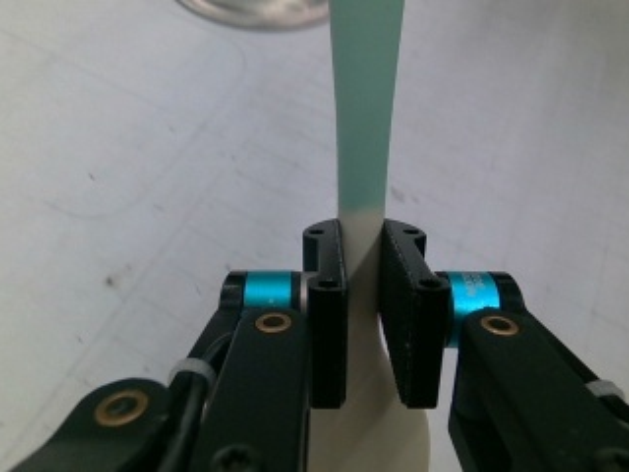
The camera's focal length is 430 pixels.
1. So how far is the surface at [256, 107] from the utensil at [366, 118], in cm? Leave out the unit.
17.6
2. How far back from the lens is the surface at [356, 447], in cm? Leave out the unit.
9.9
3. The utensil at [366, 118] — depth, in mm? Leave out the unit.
84
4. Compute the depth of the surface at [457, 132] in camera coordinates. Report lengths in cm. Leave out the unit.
25.1
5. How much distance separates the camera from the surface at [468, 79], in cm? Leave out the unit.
27.3
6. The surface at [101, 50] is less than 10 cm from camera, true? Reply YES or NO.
NO
